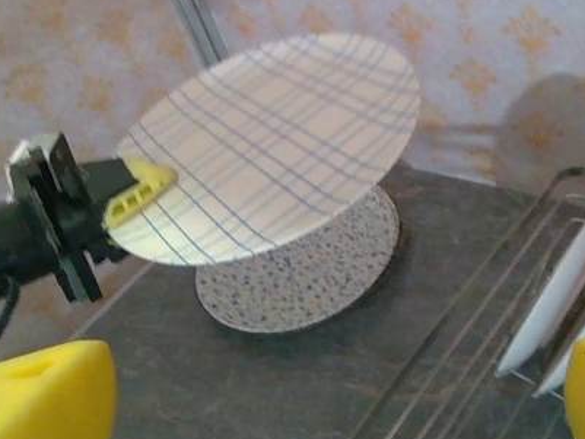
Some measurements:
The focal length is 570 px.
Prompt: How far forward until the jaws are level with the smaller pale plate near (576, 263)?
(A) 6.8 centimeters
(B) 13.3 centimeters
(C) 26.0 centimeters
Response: (C) 26.0 centimeters

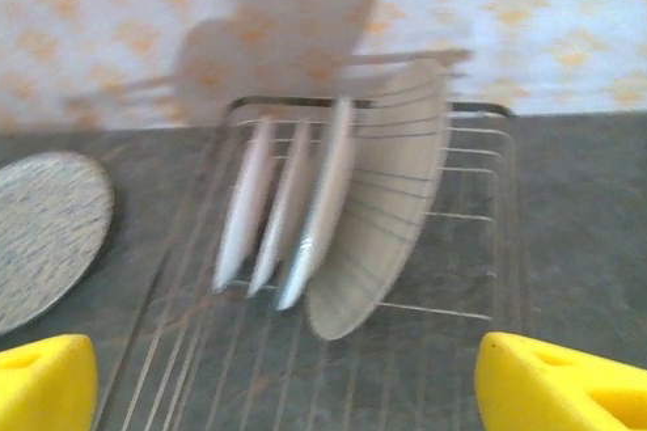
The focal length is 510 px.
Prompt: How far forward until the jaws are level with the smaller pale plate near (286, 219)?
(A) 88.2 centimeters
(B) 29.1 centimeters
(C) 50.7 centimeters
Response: (B) 29.1 centimeters

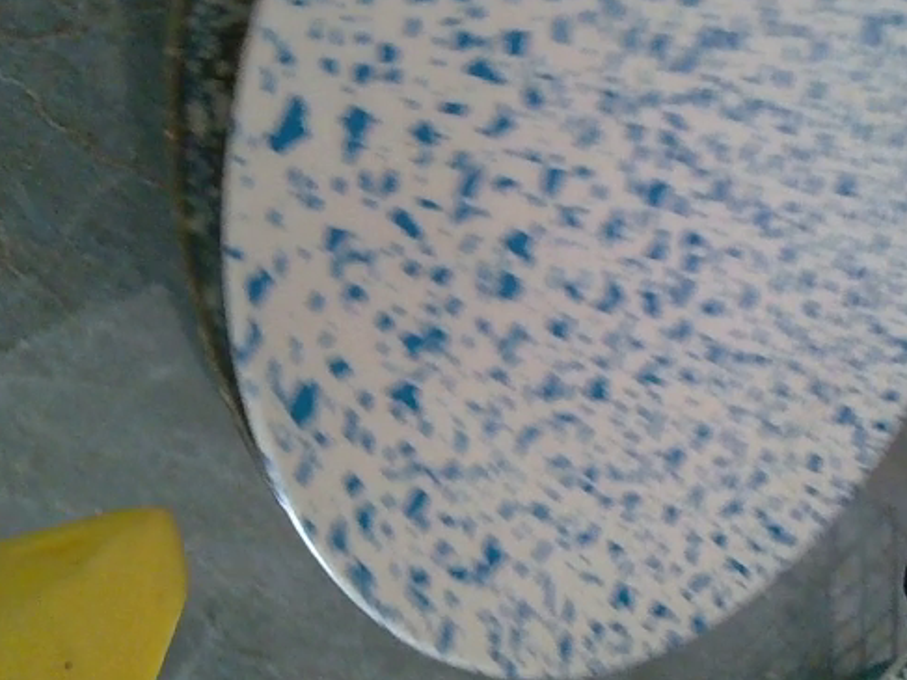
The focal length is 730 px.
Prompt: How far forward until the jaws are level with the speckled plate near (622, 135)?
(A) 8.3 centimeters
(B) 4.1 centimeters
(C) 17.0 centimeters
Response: (A) 8.3 centimeters

